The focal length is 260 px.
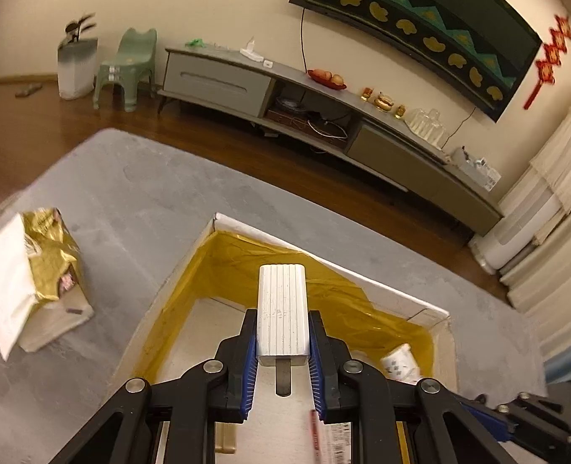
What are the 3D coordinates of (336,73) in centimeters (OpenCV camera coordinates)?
(30.6, -95.3, 131.3)

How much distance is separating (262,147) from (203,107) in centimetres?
54.6

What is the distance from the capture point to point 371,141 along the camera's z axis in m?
1.216

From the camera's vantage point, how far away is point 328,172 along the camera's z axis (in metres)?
1.480

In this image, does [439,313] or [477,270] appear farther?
[477,270]

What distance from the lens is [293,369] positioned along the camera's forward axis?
0.770 feet

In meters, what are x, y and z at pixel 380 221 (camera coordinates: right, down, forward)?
(0.516, -0.060, 1.339)

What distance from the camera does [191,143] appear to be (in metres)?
1.245

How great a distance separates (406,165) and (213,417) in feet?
4.711

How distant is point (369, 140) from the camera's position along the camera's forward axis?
1.219m

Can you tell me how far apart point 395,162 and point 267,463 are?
4.542ft

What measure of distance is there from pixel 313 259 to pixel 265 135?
1.464 meters

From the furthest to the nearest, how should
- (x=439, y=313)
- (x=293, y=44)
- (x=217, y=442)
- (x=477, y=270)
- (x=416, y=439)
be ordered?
(x=477, y=270) → (x=293, y=44) → (x=439, y=313) → (x=217, y=442) → (x=416, y=439)

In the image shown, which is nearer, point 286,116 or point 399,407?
point 399,407

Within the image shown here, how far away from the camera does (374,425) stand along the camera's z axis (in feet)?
0.162

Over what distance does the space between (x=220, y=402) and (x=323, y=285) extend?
0.143 m

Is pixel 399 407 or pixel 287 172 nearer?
pixel 399 407

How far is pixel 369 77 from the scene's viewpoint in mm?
1287

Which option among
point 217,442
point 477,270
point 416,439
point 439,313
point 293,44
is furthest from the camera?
point 477,270

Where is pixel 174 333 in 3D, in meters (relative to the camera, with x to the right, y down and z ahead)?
(-0.093, 0.083, 0.189)

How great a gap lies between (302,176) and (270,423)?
4.151 feet

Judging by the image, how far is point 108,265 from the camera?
23.6 centimetres

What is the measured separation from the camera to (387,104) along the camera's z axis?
4.376 feet
